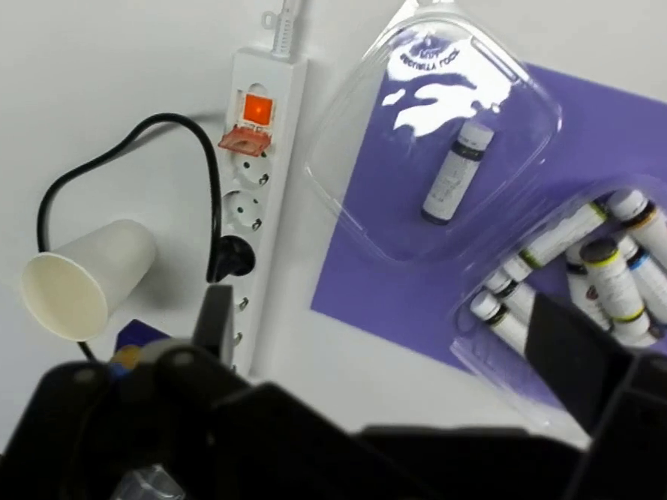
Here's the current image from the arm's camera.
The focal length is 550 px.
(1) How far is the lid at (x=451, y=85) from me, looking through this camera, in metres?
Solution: The depth is 0.414 metres.
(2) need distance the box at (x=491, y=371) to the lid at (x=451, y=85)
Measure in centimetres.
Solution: Just about 25.7 centimetres.
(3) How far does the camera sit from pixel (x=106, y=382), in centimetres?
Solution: Estimated at 10.3 centimetres.
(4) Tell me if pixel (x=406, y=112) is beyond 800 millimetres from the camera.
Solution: no
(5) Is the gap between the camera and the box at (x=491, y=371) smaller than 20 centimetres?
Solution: no
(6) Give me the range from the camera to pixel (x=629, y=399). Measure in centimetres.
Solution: Estimated at 10.3 centimetres.
